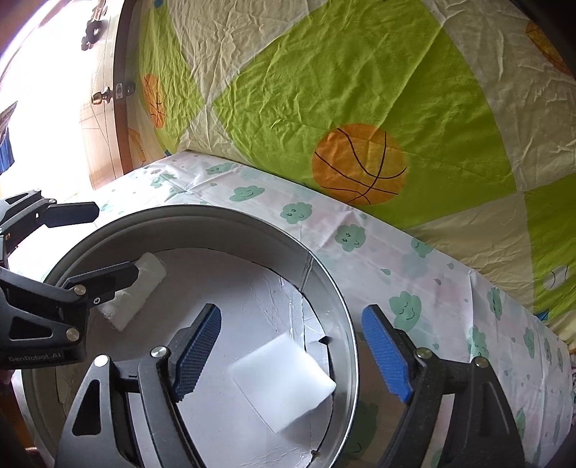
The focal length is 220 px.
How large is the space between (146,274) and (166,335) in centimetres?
5.9

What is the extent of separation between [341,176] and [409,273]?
0.589 ft

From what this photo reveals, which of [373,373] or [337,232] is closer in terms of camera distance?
[373,373]

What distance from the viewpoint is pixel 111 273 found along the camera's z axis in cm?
9.9

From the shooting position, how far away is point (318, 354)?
0.167 meters

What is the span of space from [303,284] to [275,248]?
4.2cm

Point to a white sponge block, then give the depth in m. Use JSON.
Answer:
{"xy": [284, 381], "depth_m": 0.130}

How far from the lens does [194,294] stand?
198 mm

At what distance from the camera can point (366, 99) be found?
23.3 centimetres

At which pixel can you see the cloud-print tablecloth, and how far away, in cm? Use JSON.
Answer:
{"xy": [413, 288], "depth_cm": 25.3}

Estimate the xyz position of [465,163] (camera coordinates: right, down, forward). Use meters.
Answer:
(0.234, -0.113, 0.211)

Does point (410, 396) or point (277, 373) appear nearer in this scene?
point (410, 396)

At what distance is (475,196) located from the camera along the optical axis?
9.04 inches

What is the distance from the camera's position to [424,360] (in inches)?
2.52

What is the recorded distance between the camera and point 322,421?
0.123 meters

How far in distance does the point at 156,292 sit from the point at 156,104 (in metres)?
0.533

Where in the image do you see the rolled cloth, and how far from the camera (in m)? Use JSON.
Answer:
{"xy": [136, 295], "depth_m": 0.157}

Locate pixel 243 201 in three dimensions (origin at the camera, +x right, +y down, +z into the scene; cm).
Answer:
(-7.5, -7.5, 34.7)

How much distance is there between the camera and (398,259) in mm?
292

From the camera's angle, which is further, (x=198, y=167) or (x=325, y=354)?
(x=198, y=167)
